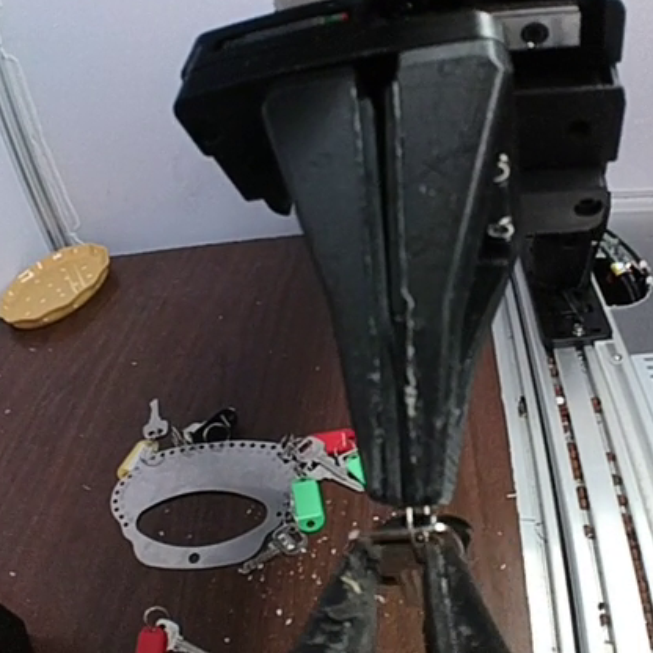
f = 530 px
- Would a small leftward shift of the gripper, as seen by the wrist camera, take it away from or toward the red-tagged key at pixel 151,634?
- toward
- If a plate must go to the left of both the green-tagged key at pixel 308,504 and the red-tagged key at pixel 151,634 in the image, which one must it go beside, the green-tagged key at pixel 308,504 or the red-tagged key at pixel 151,634?
- the red-tagged key
- Is the gripper's horizontal pixel coordinate smaller or larger than the green-tagged key at pixel 308,504's, when x is measured from the right edge of the camera image?
- smaller
- With y growing downward, would a filter keeping objects whose y is smaller than the y of the red-tagged key at pixel 151,634 keep the green-tagged key at pixel 308,504?
- yes
